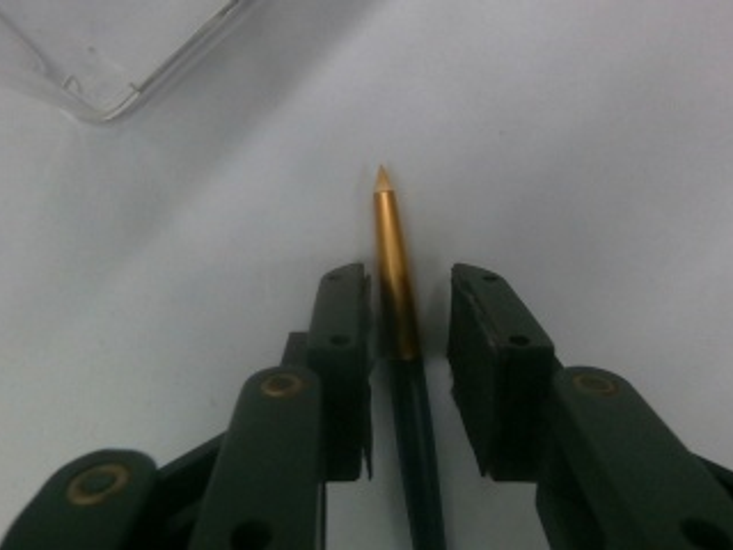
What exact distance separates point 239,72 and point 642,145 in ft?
0.296

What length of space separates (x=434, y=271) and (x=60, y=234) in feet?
0.268

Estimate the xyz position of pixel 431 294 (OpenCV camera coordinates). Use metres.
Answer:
(0.015, 0.004, 0.112)

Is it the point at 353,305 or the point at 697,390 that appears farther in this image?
the point at 697,390

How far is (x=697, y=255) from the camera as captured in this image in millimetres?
115

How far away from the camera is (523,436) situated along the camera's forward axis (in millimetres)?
74

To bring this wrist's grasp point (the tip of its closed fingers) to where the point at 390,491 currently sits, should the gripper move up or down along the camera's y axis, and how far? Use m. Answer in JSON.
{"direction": "down", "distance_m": 0.044}

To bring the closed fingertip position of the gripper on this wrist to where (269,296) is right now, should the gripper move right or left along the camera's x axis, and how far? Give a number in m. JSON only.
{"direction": "left", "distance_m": 0.030}

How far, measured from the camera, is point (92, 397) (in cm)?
11.0

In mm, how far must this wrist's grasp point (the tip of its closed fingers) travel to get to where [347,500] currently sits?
48

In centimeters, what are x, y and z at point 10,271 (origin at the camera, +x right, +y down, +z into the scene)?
(-7.7, -0.1, 10.6)

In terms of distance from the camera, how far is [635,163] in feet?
0.366

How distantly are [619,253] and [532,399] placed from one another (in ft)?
0.192

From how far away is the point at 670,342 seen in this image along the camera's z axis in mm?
117

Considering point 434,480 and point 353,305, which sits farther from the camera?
point 434,480

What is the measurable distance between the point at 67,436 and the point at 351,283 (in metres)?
0.077

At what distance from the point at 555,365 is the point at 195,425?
0.080 meters

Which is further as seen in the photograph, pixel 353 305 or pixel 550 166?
pixel 550 166

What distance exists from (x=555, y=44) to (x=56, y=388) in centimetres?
13.4

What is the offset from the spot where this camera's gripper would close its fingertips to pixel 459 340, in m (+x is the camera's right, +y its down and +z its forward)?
(0.008, 0.004, -0.024)

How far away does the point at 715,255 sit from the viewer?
115 millimetres

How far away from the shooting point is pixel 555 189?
0.365 feet

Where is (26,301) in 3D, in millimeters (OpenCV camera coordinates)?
(-74, 6, 107)

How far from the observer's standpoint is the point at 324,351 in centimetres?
7.1

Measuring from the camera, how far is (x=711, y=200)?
0.114 metres
